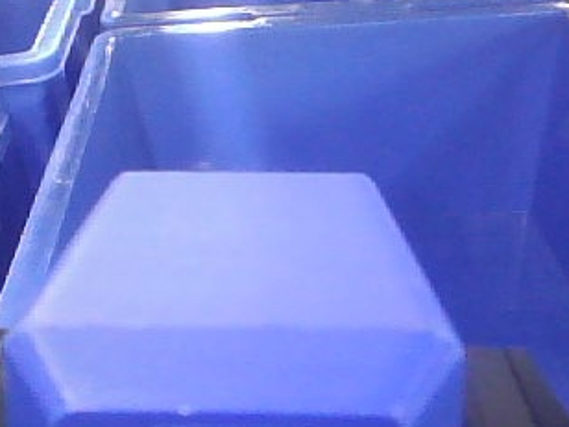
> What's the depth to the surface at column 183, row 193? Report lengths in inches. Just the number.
4.9
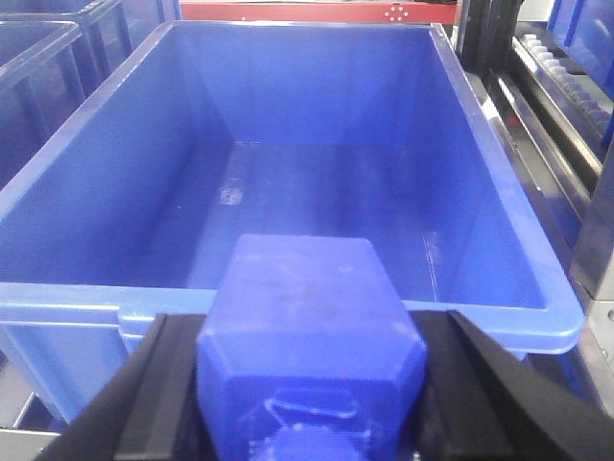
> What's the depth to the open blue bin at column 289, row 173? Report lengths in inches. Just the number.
24.9
